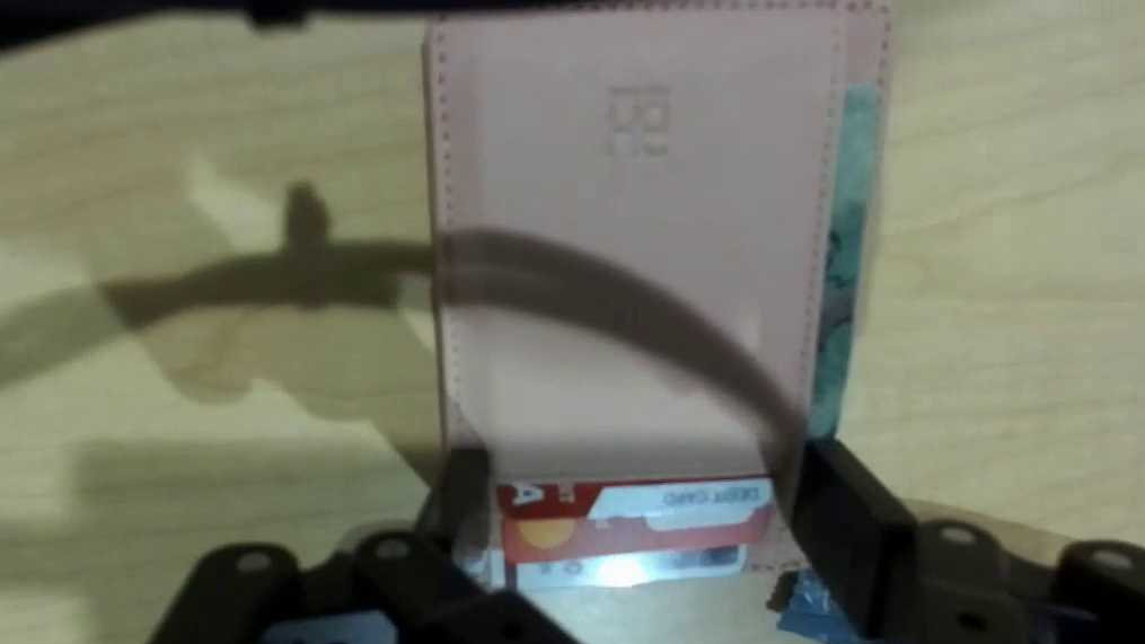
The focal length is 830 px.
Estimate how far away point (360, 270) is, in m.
0.15
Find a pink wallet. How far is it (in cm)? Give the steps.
Pixel: (635, 120)
Edges: (437, 285), (821, 285)
Apparent size = 821 − 437 = 384 px
Real size ≈ 6.9 cm
Distance from the camera = focal length × real size ÷ apparent size = 830 × 6.9 ÷ 384 = 14.9 cm
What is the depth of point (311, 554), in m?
0.17
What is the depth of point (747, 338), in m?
0.15
